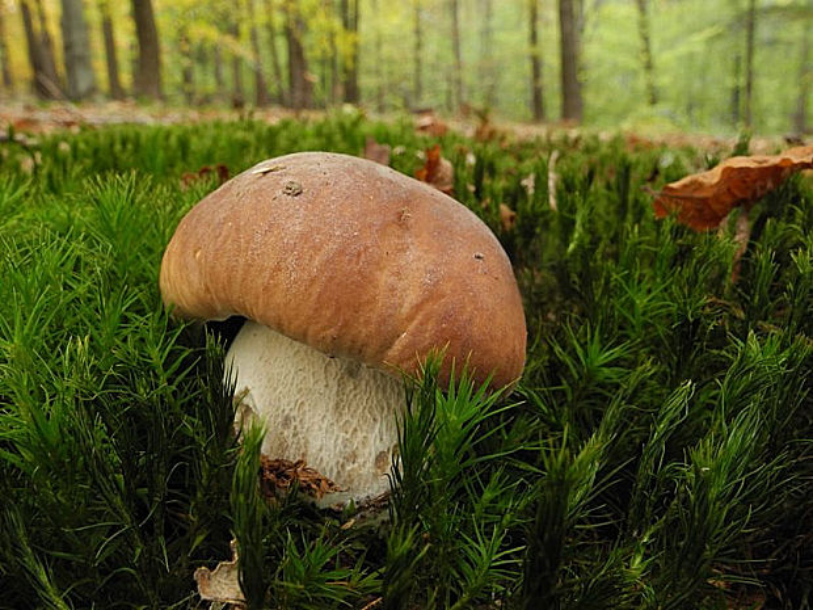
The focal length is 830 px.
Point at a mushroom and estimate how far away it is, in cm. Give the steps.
Pixel: (344, 302)
Edge pixels: (186, 215), (501, 386)
Size in pixels = √((501 - 186)² + (386 - 215)²) = 358 px
Physical size ≈ 11.0 cm
Distance from the camera = focal length · physical size / size in pixels = 830 · 11.0 / 358 = 25.5 cm
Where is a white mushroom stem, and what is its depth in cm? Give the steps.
Pixel: (319, 409)
Edge pixels: (235, 340), (390, 467)
Size in pixels = √((390 - 235)² + (467 - 340)²) = 200 px
Physical size ≈ 6.6 cm
Distance from the camera = focal length · physical size / size in pixels = 830 · 6.6 / 200 = 27.4 cm
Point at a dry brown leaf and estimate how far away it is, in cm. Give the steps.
Pixel: (437, 171)
Edge pixels: (428, 148), (449, 194)
Size in pixels = √((449 - 428)² + (194 - 148)²) = 51 px
Physical size ≈ 2.8 cm
Distance from the camera = focal length · physical size / size in pixels = 830 · 2.8 / 51 = 45.6 cm
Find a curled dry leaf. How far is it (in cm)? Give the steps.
Pixel: (222, 581)
Edge pixels: (218, 601), (232, 541)
Size in pixels = √((232 - 218)² + (601 - 541)²) = 62 px
Physical size ≈ 1.6 cm
Distance from the camera = focal length · physical size / size in pixels = 830 · 1.6 / 62 = 21.4 cm
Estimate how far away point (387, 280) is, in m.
0.24
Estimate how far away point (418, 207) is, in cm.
26.2
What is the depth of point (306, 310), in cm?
24.3
